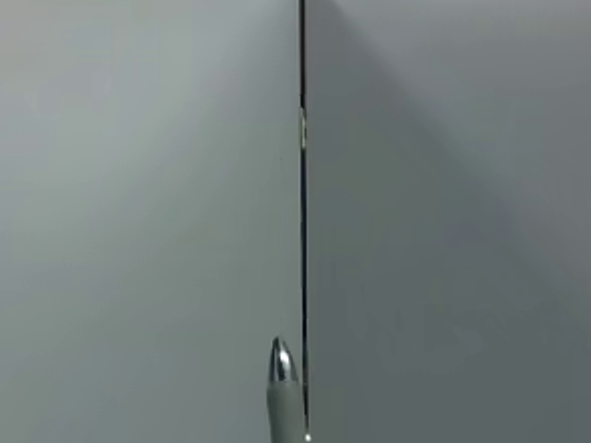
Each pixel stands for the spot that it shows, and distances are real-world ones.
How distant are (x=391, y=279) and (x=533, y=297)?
7.25 inches

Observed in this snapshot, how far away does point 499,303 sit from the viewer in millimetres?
846

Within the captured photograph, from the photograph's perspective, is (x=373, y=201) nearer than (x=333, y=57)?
Yes

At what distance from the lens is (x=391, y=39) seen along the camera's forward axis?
106.8 cm

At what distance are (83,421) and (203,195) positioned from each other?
25.0 cm

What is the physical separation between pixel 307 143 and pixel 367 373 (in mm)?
278

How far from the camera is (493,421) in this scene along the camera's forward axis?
819mm

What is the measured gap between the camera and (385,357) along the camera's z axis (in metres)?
0.962

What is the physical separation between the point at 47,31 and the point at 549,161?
0.475 m

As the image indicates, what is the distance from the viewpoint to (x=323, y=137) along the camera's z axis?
1.144 metres

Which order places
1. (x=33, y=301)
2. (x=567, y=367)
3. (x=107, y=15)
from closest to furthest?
(x=567, y=367), (x=33, y=301), (x=107, y=15)

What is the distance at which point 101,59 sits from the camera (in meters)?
1.095

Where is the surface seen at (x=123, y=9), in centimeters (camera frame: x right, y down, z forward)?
(-15.8, -19.4, 112.5)

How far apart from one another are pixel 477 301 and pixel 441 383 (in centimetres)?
6.8

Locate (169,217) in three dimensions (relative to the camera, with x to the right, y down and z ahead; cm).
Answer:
(-11.2, -0.4, 107.1)

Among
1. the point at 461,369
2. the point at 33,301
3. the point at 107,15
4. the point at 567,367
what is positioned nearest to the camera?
the point at 567,367

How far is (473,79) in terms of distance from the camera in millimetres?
938

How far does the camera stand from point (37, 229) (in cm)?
100.4

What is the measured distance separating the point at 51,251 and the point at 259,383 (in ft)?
0.700

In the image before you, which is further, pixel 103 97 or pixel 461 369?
pixel 103 97

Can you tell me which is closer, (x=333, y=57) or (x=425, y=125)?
(x=425, y=125)

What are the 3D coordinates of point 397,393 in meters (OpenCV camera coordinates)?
(0.079, 0.133, 0.934)

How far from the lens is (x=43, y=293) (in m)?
0.982
